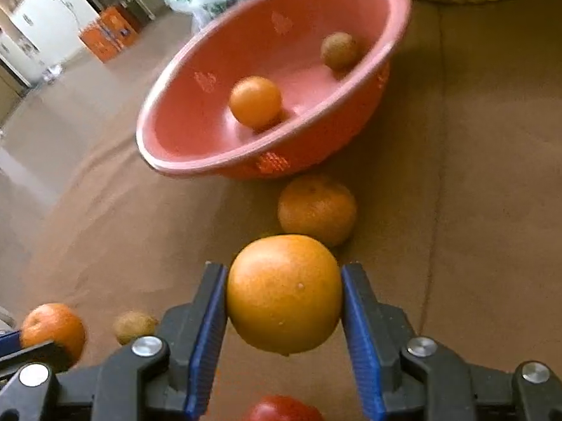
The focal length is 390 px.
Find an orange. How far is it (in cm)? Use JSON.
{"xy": [282, 291], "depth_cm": 10.4}
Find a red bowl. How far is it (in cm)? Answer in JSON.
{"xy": [272, 34], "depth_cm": 30.6}
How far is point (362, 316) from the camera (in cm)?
9.2
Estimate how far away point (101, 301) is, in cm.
25.4
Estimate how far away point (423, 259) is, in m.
0.16
